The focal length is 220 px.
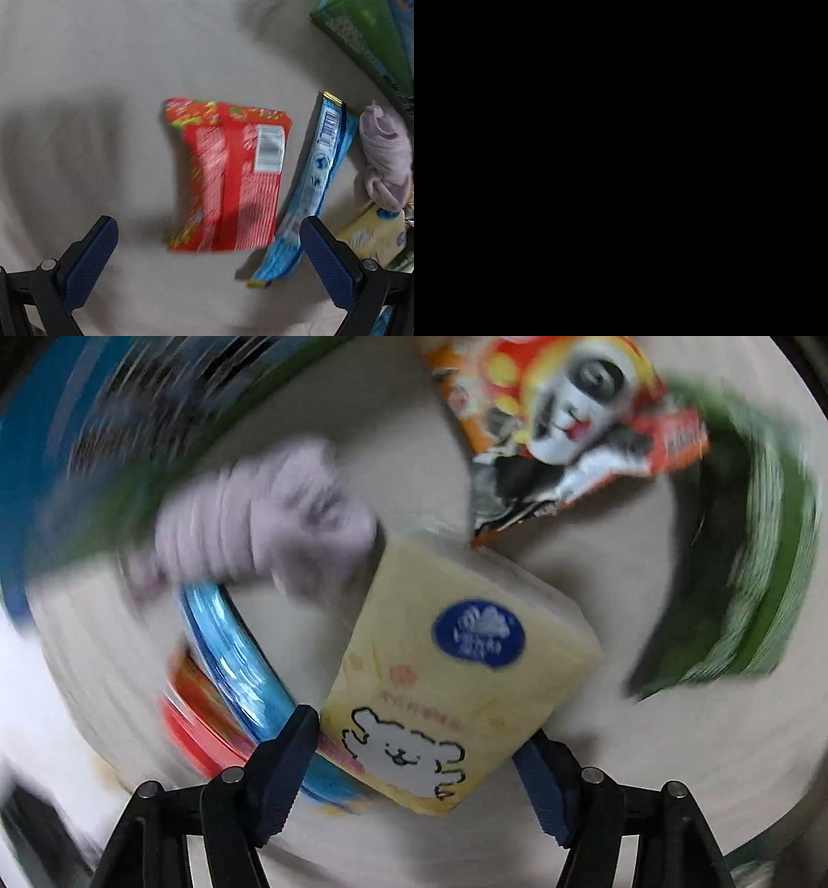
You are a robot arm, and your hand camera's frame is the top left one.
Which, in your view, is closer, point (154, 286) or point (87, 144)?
point (87, 144)

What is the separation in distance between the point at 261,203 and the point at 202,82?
78 mm

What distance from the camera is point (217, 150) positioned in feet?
0.390

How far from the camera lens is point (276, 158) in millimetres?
125

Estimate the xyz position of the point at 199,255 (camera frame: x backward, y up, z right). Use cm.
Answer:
(-13.9, -5.8, -0.5)

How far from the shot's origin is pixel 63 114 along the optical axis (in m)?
0.108

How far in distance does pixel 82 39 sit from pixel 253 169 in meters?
0.128

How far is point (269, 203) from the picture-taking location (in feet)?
0.430

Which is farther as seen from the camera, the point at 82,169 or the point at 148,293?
the point at 148,293

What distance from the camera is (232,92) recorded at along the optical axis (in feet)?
0.394

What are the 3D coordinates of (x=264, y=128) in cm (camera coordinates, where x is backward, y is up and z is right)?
(-12.2, 2.2, 3.3)

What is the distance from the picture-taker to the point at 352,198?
148mm

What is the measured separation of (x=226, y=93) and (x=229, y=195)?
0.191ft

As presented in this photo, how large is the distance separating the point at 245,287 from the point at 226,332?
0.061m

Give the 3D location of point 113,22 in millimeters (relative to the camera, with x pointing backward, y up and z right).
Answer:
(-101, 84, -55)

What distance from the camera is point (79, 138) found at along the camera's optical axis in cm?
11.3

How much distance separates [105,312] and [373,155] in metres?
0.241

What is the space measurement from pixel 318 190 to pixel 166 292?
0.128 meters

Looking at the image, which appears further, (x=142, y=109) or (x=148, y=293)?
(x=148, y=293)

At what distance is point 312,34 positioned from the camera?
11.7 centimetres

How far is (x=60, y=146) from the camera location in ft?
0.367
